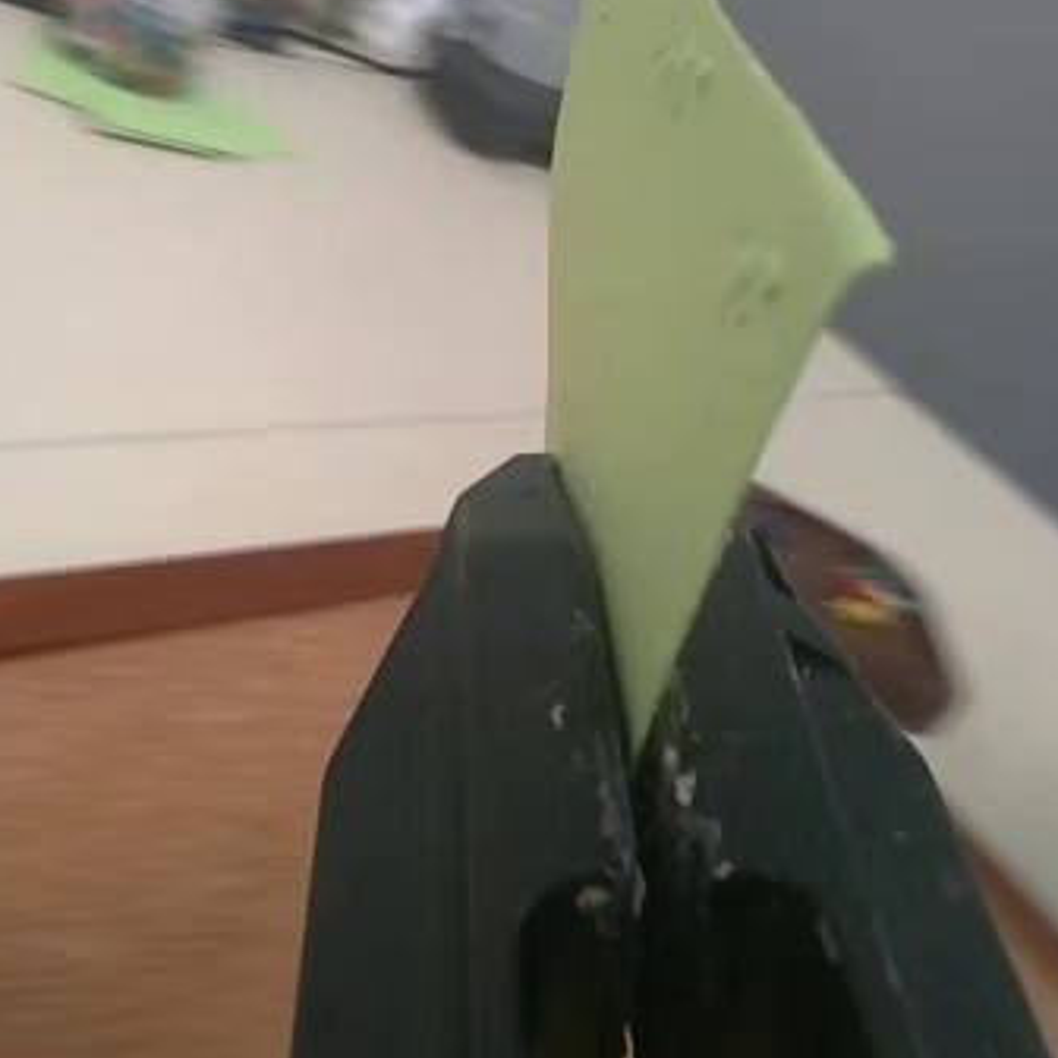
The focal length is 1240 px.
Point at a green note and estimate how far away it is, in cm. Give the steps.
Pixel: (206, 124)
Endpoints: (20, 69), (292, 148)
Apparent size = √((292 - 20)² + (148 - 69)²) = 283 px
True size ≈ 11.4 cm
Distance = focal length · true size / apparent size = 1240 · 11.4 / 283 = 50.0 cm
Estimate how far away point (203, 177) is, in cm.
45.9
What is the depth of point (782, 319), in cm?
6.0
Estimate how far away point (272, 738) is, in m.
0.232
